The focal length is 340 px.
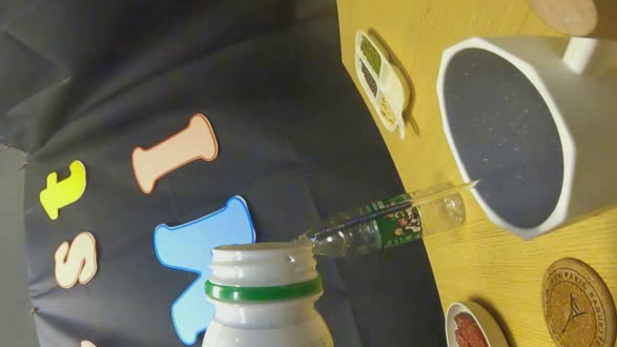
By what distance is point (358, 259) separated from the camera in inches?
28.75

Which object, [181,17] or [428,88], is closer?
[428,88]

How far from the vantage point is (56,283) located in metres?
0.86

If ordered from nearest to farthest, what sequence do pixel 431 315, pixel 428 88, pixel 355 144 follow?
1. pixel 428 88
2. pixel 431 315
3. pixel 355 144

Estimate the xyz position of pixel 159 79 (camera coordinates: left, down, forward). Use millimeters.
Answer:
(448, -371, 992)

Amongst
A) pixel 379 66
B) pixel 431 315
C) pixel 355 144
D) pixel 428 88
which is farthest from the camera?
pixel 355 144

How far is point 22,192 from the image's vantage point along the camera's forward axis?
1.05 metres

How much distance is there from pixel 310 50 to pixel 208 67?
30.8 cm

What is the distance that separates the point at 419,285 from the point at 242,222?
450 millimetres

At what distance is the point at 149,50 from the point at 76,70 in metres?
0.24

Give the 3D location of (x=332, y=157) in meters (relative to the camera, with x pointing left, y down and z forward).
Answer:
(-0.059, -0.048, 0.850)

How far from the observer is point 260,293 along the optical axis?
8.7 centimetres

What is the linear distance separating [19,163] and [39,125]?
0.972ft

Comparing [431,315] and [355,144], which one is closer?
[431,315]

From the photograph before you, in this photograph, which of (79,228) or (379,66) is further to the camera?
(79,228)

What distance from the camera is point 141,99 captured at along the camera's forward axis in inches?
39.23

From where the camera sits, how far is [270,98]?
0.95 metres

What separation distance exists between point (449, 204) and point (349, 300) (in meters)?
0.41

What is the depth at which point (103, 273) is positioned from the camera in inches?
32.97

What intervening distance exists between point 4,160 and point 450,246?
158.1 centimetres

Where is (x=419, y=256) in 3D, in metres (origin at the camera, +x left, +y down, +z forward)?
(-0.248, 0.195, 0.711)

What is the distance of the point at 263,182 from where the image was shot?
2.799 feet

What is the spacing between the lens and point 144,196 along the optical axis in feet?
2.97
